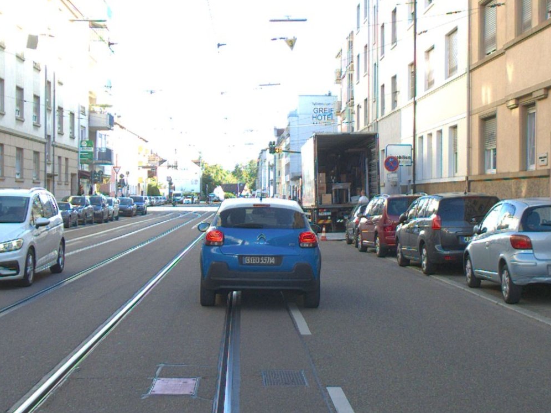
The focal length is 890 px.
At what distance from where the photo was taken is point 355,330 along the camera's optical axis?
1030cm

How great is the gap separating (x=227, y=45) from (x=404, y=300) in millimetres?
13347

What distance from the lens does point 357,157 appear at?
39.4m

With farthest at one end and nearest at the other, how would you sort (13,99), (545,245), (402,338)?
(13,99), (545,245), (402,338)

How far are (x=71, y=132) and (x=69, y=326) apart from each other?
57195 millimetres

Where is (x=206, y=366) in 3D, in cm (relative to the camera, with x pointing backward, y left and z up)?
(-814, 63, -138)

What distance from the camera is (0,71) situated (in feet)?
149

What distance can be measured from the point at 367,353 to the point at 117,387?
8.89 ft

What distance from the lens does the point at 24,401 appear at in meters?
6.70

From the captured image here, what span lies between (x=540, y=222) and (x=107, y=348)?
7.12 metres

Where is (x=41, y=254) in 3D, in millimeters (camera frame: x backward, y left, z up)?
(-15850, 4147, -802)

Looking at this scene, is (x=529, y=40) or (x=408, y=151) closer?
(x=529, y=40)

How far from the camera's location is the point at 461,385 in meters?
7.36

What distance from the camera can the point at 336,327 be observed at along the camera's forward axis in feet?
34.8

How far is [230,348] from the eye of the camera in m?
9.12

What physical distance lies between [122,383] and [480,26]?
23.8m

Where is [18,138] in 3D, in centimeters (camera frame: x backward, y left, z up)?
(-4914, 1417, 356)

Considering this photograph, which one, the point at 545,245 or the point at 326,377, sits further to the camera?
the point at 545,245

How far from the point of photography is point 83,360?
27.6ft

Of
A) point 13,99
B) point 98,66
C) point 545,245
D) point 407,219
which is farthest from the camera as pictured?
point 98,66

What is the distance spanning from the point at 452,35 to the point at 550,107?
11535mm

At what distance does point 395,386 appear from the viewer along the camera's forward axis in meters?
7.29

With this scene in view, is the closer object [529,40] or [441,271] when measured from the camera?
[441,271]
